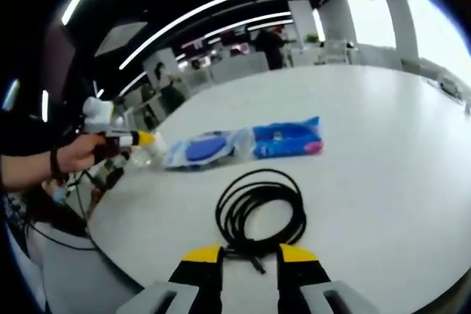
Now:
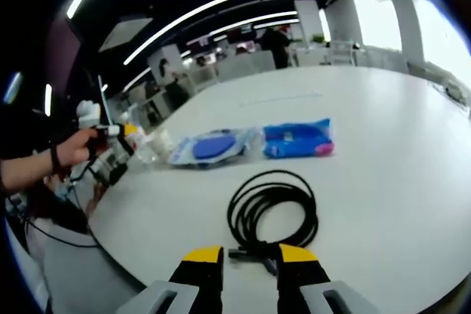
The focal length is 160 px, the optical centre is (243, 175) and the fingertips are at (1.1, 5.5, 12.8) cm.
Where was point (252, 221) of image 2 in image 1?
[240, 220]
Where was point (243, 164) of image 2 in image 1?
[233, 165]
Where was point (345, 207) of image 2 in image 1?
[334, 203]
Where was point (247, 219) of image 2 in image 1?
[236, 218]
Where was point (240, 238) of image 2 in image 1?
[228, 236]
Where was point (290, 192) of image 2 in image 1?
[278, 191]
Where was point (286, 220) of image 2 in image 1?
[274, 218]
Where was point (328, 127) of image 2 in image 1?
[318, 125]
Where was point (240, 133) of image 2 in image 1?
[231, 135]
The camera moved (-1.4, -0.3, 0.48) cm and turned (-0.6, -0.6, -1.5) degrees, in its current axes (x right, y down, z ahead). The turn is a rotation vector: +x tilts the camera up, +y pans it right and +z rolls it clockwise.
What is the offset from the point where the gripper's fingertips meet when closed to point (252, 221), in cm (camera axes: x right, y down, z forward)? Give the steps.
Match in image 1: (240, 220)
Lens distortion: small
With the camera's turn undone = (240, 220) rotated by (0.6, 0.6, 1.5) degrees = (241, 218)
Parallax in x = 241 - 252 = -11 px
Pixels from centre = 241 - 243 = -2 px
Depth = (focal length * move right - pixels from centre * move ahead) / parallax = (160 * (-1.4) - (-2) * 0.48) / (-11) = (-224 - (-0.96)) / (-11) = -223.04 / (-11) = 20.3 cm
Right of the camera: about 1.1 cm
Down from the camera: about 6.1 cm
Offset = (right, down, depth) - fingertips = (1.1, 6.1, 20.3) - (1.1, 5.5, 12.8) = (0.0, 0.6, 7.5) cm
Between the fingers? no
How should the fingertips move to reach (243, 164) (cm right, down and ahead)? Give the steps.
Match in image 1: (233, 165)
Lens distortion: small
With the camera's turn undone = (233, 165) rotated by (0.6, 0.6, 1.5) degrees = (235, 163)
Parallax in x = 235 - 243 = -8 px, too small to triangulate
Estimated depth: about 28.9 cm
Right of the camera = (x - centre x) * depth / focal length = (243 - 243) * 28.9 / 160 = 0.0 cm
Down from the camera = (y - centre y) * depth / focal length = (164 - 175) * 28.9 / 160 = -2.0 cm
Offset = (right, down, depth) - fingertips = (0.0, -2.0, 28.9) - (1.1, 5.5, 12.8) = (-1.1, -7.5, 16.1) cm
Between the fingers? no
